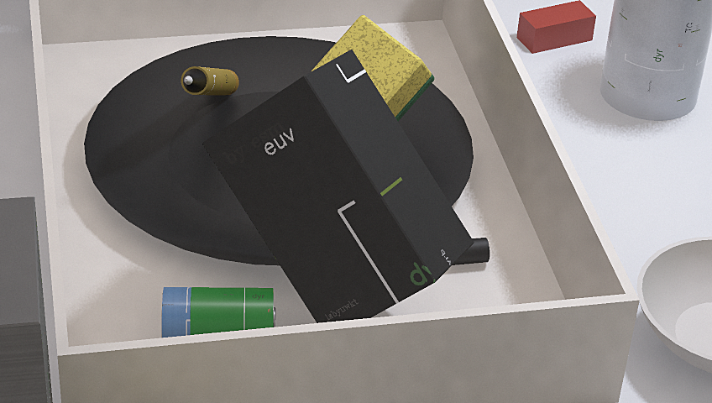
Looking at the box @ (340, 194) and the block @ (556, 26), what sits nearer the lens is the box.
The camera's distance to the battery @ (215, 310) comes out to 905 mm.
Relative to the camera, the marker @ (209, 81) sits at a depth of 1018 mm.
